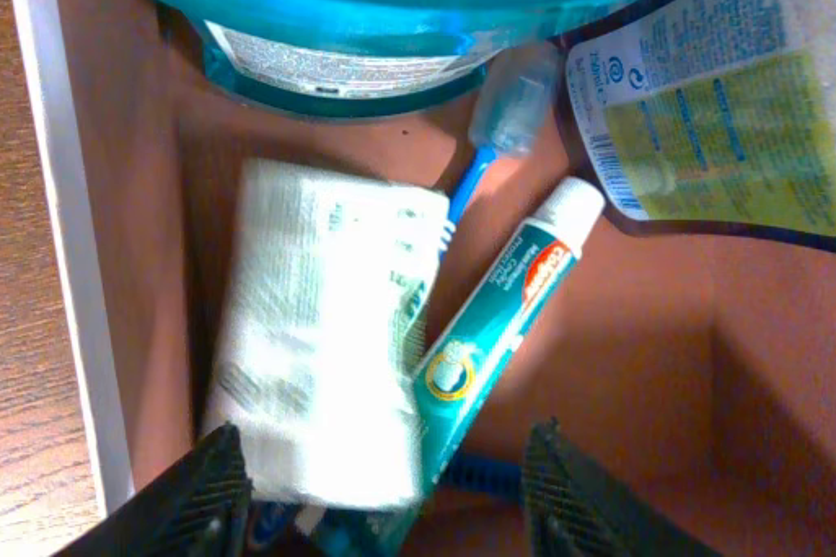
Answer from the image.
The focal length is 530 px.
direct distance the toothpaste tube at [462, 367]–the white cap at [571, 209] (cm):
6.2
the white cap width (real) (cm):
1.7
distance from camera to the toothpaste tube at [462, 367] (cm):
16.4
